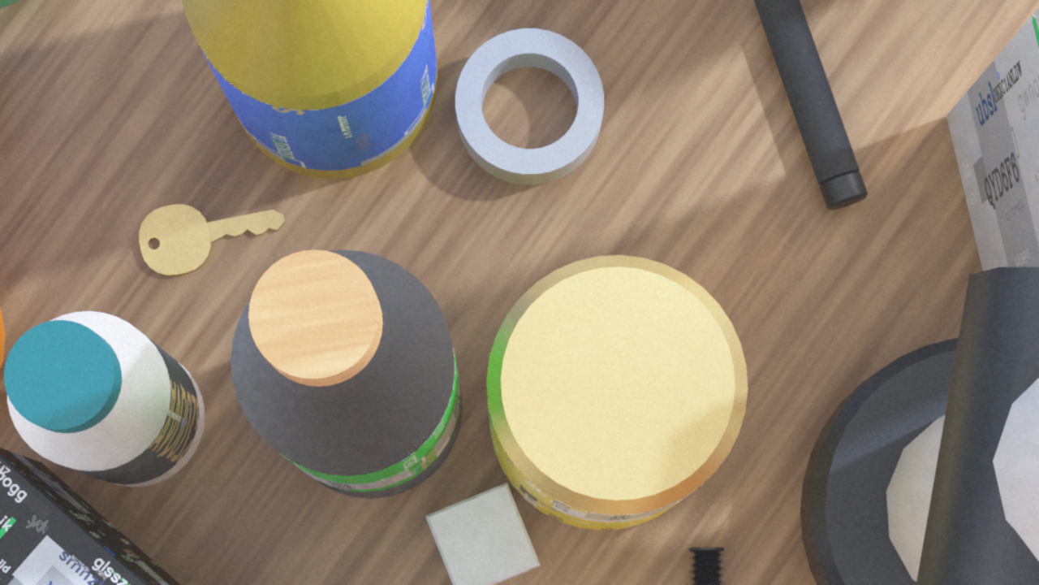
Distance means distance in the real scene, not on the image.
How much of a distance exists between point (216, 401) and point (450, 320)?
0.266 feet

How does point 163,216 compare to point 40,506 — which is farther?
point 163,216

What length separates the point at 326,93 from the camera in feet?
2.168

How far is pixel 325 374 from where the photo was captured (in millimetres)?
541

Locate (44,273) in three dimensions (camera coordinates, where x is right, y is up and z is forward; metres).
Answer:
(-0.157, 0.006, 0.777)

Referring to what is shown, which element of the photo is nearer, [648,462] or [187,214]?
[648,462]

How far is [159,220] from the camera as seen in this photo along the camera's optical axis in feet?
2.549

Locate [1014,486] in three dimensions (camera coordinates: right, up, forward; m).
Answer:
(0.114, -0.045, 0.544)

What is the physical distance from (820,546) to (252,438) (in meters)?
0.187

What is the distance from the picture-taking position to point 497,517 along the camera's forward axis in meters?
0.739

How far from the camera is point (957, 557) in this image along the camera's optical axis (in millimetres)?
569

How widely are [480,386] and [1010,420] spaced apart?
0.249 metres

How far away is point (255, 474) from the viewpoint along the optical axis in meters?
0.768

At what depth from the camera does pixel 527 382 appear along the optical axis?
663mm

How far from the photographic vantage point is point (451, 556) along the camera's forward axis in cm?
73.7

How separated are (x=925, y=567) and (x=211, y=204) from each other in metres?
0.299

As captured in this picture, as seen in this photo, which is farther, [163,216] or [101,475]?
[163,216]
